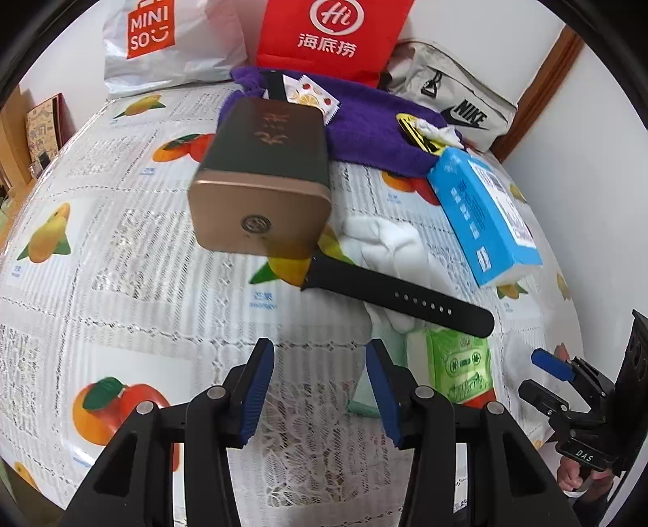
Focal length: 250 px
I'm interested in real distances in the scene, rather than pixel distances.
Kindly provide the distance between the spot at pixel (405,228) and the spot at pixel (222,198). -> The Euclidean distance from the spot at pixel (405,228) to the spot at pixel (222,198) measures 4.5 inches.
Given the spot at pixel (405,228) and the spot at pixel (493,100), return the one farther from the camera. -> Of the spot at pixel (405,228) and the spot at pixel (493,100), the one sitting further away is the spot at pixel (493,100).
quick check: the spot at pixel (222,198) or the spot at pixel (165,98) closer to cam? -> Comparing how far the spot at pixel (222,198) and the spot at pixel (165,98) are from the camera, the nearer is the spot at pixel (222,198).
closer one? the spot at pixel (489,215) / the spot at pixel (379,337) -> Between the spot at pixel (489,215) and the spot at pixel (379,337), the one more in the foreground is the spot at pixel (379,337).
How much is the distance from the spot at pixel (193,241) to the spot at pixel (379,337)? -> Measured point to point, the spot at pixel (193,241) and the spot at pixel (379,337) are 5.6 inches apart.
